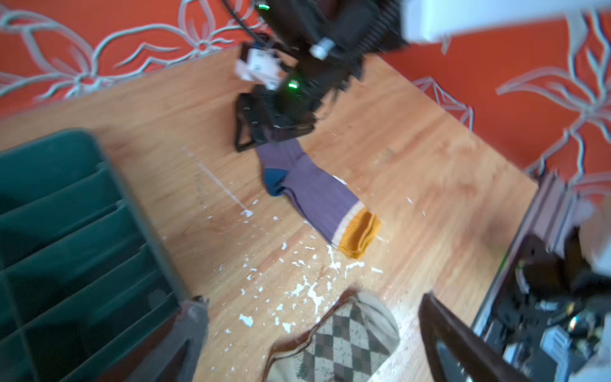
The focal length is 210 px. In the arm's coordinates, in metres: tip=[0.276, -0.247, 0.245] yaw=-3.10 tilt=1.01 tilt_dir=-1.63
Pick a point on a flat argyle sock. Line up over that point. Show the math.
Flat argyle sock: pixel (347, 341)
Going straight down, the gripper lands at: (282, 317)
Gap right in the image ~ 0.086 m
Gap up in the image ~ -0.026 m
Image right, in the arm's axes = (cos(yaw), sin(yaw)) = (cos(-3.10), sin(-3.10)) = (-0.999, -0.042)
Image up, in the arm's axes = (-sin(yaw), cos(yaw)) = (0.042, -0.999)
Move = gap right * image right + gap up * image up = 0.086 * (-0.999, -0.042) + (-0.026) * (0.042, -0.999) = (-0.087, 0.022) m
Target = tip + move = (0.276, -0.247) + (-0.087, 0.022) = (0.189, -0.225) m
Distance to move = sqrt((-0.087)**2 + 0.022**2) = 0.090 m
Lined up already (within 0.02 m)? 0.090 >= 0.02, so no
